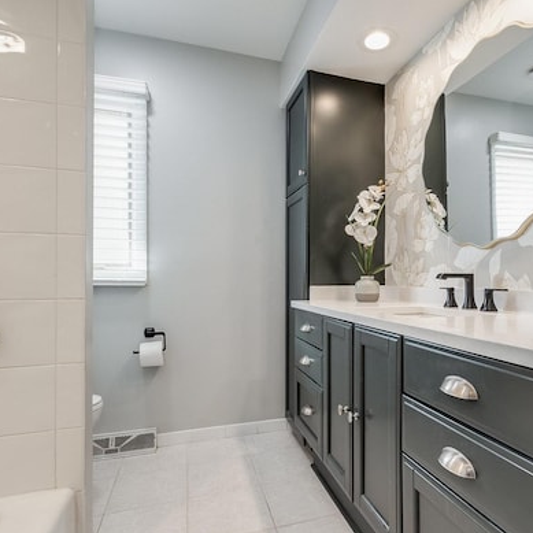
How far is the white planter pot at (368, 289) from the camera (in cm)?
207.2
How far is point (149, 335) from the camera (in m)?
2.332
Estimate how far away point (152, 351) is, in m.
2.234
